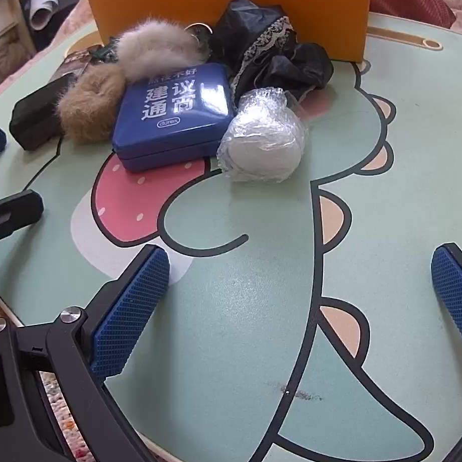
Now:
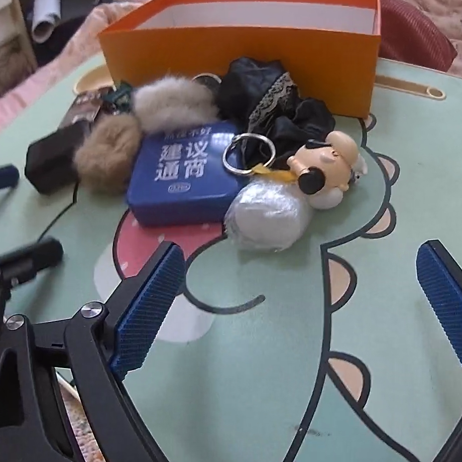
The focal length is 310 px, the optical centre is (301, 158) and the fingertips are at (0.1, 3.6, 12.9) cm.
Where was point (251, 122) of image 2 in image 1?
[245, 59]
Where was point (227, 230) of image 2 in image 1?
[220, 165]
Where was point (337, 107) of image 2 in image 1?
[334, 52]
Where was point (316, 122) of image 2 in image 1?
[314, 65]
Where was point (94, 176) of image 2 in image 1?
[76, 123]
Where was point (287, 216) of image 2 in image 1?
[285, 147]
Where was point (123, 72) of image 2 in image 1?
[111, 29]
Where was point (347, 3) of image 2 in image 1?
out of view
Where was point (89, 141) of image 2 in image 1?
[73, 89]
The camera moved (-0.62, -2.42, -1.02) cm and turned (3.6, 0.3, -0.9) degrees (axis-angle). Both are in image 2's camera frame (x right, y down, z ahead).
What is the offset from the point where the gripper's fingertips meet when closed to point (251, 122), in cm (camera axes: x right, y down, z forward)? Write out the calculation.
Same point in image 1: (245, 59)
Lens distortion: too large to triangulate
Estimated depth ≈ 18.3 cm
Right of the camera = (x - centre x) · depth / focal length = (251 - 301) · 18.3 / 310 = -3.0 cm
Down from the camera = (y - centre y) · depth / focal length = (122 - 158) · 18.3 / 310 = -2.1 cm
Offset = (right, down, depth) - fingertips = (-3.0, -2.1, 18.3) - (0.1, 3.6, 12.9) = (-3.1, -5.7, 5.4) cm
Is that point where the fingertips would close? no
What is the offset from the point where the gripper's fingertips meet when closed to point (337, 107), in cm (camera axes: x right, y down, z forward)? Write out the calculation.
Same point in image 1: (334, 52)
Lens distortion: too large to triangulate
Estimated depth ≈ 22.8 cm
Right of the camera = (x - centre x) · depth / focal length = (337 - 301) · 22.8 / 310 = 2.6 cm
Down from the camera = (y - centre y) · depth / focal length = (107 - 158) · 22.8 / 310 = -3.8 cm
Offset = (right, down, depth) - fingertips = (2.6, -3.8, 22.8) - (0.1, 3.6, 12.9) = (2.5, -7.4, 9.9) cm
Is that point where the fingertips would close? no
